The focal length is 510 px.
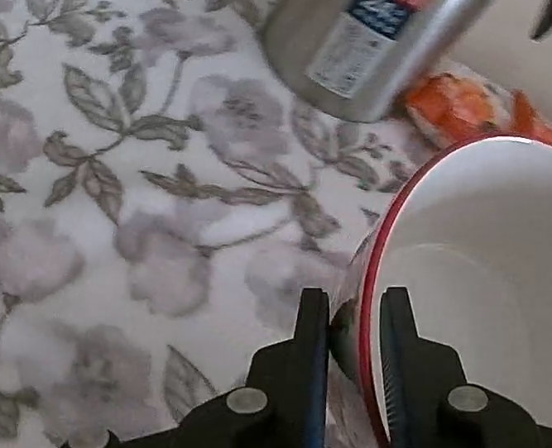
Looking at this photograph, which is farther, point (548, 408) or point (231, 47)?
point (231, 47)

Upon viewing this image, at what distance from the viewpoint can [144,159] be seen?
0.283 meters

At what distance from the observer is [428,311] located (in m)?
0.164

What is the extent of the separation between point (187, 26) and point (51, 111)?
0.123m

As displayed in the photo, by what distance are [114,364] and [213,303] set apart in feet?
0.200

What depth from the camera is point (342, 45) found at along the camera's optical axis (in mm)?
304

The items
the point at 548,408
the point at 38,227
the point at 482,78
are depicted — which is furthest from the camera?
the point at 482,78

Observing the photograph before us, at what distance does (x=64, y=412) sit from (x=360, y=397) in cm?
16.8

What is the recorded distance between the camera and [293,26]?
12.64 inches

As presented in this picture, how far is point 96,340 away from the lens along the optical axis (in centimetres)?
22.8

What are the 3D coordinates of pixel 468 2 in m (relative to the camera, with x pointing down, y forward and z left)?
(-0.134, 0.270, -0.115)

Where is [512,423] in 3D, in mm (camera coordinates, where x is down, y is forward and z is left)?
(33, 70, -36)

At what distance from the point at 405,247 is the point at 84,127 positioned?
7.90 inches

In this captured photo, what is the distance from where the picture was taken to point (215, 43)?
343 millimetres

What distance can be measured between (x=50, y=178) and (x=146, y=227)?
5.9 cm

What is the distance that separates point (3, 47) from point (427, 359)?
1.003 feet

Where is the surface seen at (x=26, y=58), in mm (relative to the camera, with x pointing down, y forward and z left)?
(-98, 280, 160)

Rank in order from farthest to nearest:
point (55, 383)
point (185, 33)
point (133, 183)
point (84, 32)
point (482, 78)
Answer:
point (482, 78) → point (185, 33) → point (84, 32) → point (133, 183) → point (55, 383)

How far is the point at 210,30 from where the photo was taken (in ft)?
1.139

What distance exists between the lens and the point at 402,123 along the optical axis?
0.377m

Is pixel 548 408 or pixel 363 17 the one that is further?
pixel 363 17

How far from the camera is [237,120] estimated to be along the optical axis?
0.320 m

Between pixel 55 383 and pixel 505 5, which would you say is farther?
pixel 505 5
